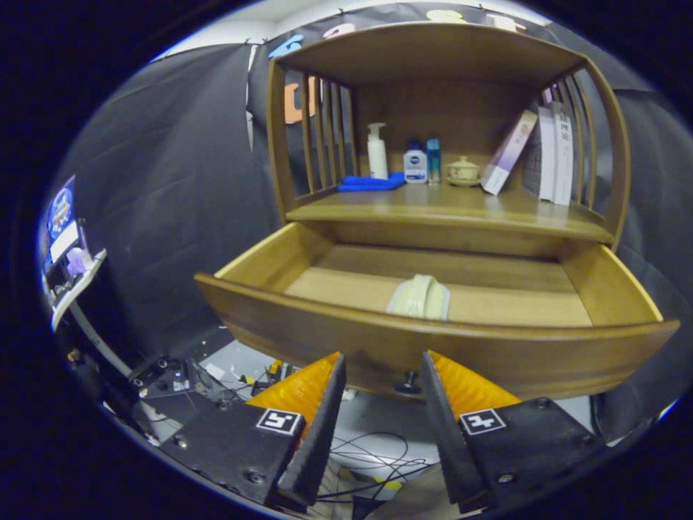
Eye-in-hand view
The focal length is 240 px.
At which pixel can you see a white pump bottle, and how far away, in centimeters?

(376, 150), 52 cm

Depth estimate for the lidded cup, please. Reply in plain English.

Depth: 46 cm.

